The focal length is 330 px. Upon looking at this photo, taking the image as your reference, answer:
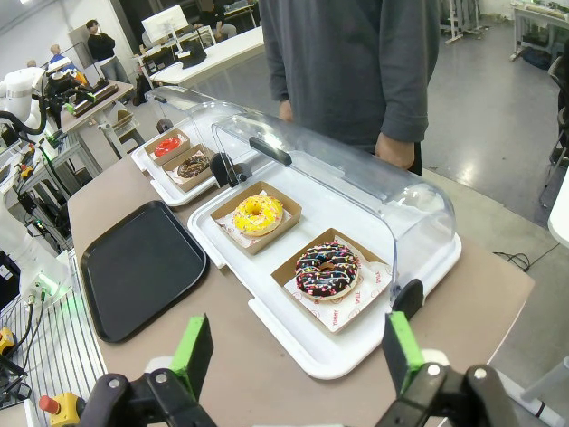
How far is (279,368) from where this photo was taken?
1.334 feet

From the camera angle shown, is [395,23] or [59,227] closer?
[395,23]

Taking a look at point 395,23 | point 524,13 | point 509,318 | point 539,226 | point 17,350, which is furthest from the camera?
point 524,13

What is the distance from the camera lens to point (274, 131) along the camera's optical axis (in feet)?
1.521

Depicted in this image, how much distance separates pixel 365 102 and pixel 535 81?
289.3cm

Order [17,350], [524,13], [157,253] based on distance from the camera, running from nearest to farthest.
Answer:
[157,253], [17,350], [524,13]

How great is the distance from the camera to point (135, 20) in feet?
14.888

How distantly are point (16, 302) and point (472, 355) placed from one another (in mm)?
1353

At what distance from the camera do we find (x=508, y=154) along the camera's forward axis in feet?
5.574

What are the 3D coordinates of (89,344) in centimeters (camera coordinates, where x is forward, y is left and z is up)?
(67.7, 49.6, -32.8)

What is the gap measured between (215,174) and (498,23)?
5.308m

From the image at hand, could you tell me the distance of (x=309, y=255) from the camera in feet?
1.576

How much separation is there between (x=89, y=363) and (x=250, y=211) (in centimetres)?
55.4

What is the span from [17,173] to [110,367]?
2.435m

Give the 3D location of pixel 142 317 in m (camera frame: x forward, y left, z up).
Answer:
(0.531, 0.257, -0.188)

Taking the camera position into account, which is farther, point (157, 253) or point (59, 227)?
point (59, 227)

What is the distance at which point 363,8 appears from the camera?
1.588ft

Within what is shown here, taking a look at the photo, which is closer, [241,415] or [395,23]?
[241,415]

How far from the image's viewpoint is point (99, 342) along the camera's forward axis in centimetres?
50.2

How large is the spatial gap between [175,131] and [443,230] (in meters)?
0.927

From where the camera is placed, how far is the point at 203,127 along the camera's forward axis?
653mm

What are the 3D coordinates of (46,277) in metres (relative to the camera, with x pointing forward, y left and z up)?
(0.831, 0.758, -0.199)

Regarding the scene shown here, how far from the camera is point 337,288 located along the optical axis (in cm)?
43.6
